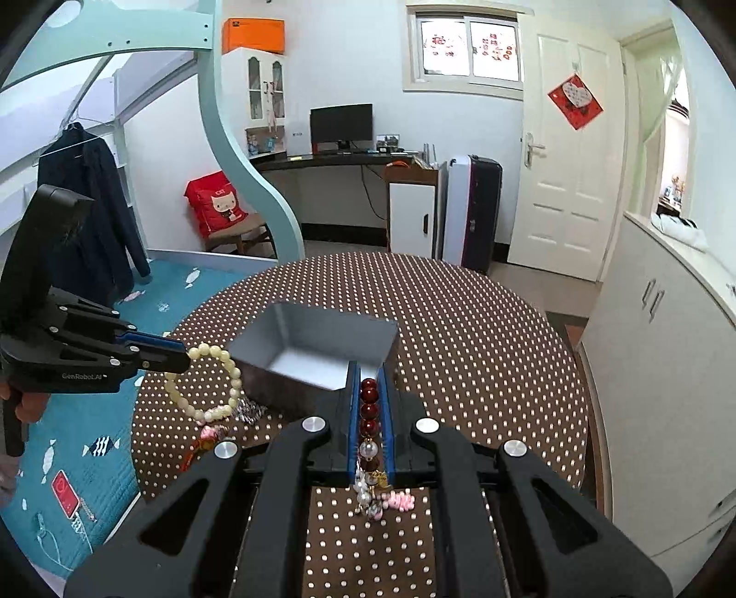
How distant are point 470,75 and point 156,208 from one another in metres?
2.371

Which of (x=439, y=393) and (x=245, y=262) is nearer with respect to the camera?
(x=439, y=393)

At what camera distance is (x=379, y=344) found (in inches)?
11.40

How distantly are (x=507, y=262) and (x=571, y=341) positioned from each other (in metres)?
0.933

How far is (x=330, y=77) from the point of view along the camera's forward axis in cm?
174.1

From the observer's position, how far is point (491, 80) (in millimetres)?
1486

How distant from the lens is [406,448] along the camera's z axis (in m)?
0.067

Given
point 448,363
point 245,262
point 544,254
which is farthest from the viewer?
point 544,254

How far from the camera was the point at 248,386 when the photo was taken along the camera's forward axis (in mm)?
253

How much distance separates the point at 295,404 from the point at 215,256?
1.074m

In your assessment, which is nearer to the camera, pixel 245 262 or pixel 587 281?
pixel 245 262

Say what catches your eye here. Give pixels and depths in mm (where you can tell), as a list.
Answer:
- red bag [221, 212]: 1672 mm
- dark red bead bracelet [369, 410]

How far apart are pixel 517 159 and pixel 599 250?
3.147ft

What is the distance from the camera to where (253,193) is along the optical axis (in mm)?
840

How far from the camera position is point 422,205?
61.02 inches

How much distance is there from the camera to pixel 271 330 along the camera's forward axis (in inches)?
12.10

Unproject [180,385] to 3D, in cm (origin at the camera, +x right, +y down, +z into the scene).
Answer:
(-23.0, 10.5, 28.3)

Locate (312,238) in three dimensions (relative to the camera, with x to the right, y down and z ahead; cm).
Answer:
(-53.1, -58.9, 265.5)
